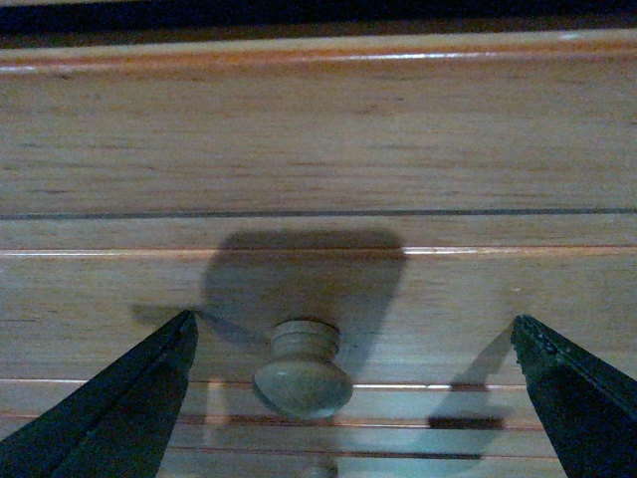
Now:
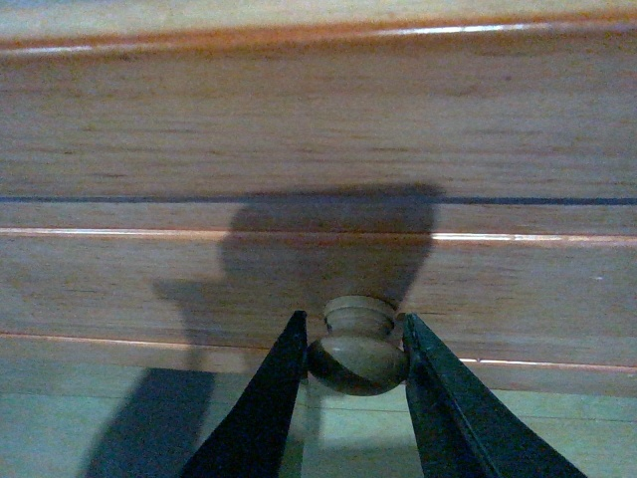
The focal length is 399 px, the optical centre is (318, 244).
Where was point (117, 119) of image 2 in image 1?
moved
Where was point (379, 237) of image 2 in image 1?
moved
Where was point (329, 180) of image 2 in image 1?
moved
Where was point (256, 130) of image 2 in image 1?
moved
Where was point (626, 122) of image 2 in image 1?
moved
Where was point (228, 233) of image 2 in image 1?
moved
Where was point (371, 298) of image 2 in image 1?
moved
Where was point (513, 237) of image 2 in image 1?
moved
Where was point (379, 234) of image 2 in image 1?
moved
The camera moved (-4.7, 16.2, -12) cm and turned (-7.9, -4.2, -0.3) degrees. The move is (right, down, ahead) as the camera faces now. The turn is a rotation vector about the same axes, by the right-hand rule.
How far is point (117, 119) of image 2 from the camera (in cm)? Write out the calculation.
In image 1: it moved, so can't triangulate
Estimated depth ≈ 6.1 cm
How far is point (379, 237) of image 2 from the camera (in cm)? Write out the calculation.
In image 1: it moved, so can't triangulate
Estimated depth ≈ 8.2 cm
